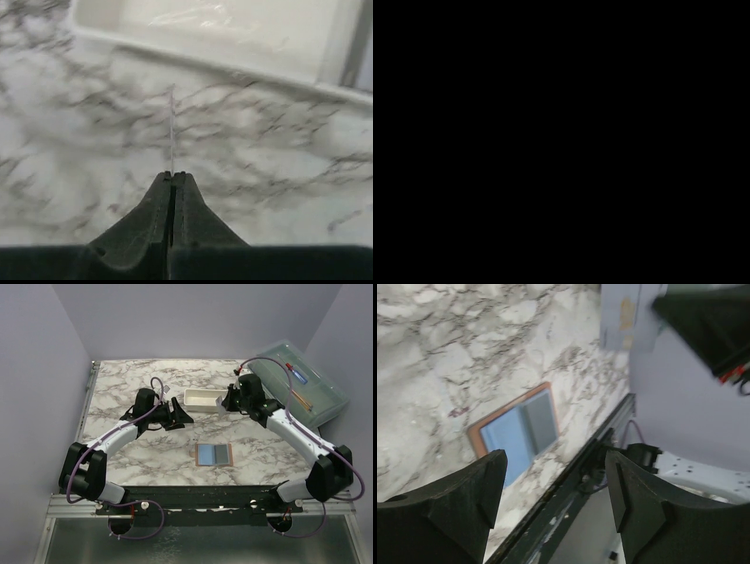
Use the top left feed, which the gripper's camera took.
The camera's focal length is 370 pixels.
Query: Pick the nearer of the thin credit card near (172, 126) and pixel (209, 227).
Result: Pixel (209, 227)
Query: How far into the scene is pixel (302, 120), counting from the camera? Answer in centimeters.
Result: 30 cm
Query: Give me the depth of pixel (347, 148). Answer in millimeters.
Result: 292 mm
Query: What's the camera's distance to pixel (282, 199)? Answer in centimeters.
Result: 31 cm
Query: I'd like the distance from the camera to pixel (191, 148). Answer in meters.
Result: 0.33 m
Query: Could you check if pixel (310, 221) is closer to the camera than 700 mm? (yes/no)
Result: Yes
